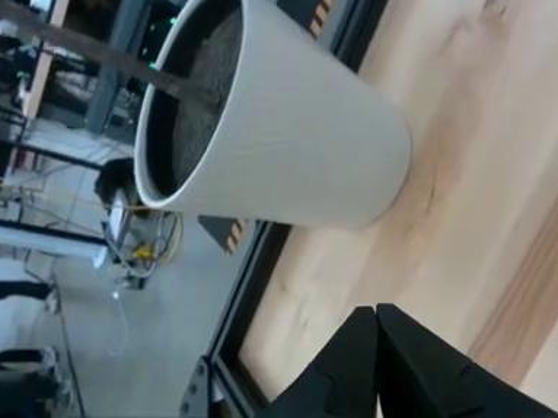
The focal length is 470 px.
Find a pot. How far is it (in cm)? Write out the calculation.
Location: (305, 159)
Opposite edges: (265, 218), (288, 17)
Size in pixels = sqrt((288 - 265)**2 + (218 - 17)**2) = 202 px
Physical size ~ 10.7 cm
Distance from the camera = focal length * physical size / size in pixels = 470 * 10.7 / 202 = 24.9 cm
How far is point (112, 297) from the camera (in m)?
3.201
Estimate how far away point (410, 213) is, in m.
0.299
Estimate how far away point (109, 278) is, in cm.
332.9
